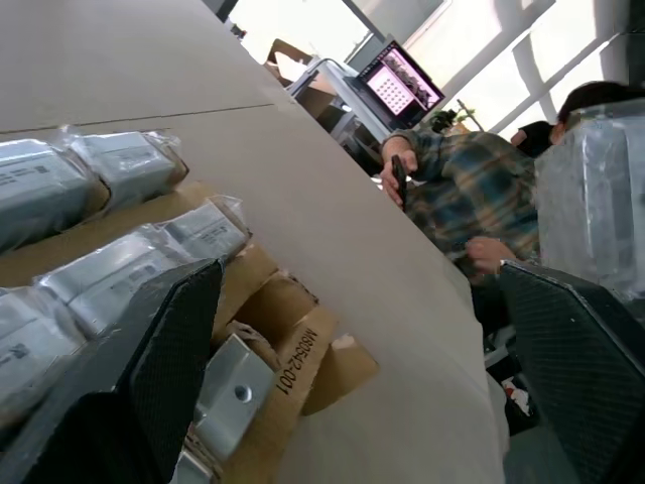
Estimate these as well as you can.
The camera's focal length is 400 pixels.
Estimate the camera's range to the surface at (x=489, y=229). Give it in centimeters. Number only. 89.2
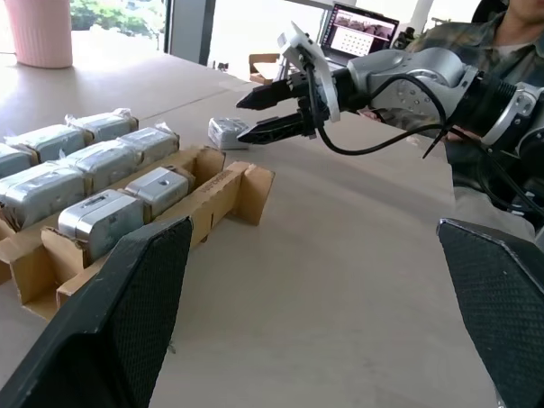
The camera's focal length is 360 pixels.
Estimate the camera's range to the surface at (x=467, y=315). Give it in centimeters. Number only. 8.5
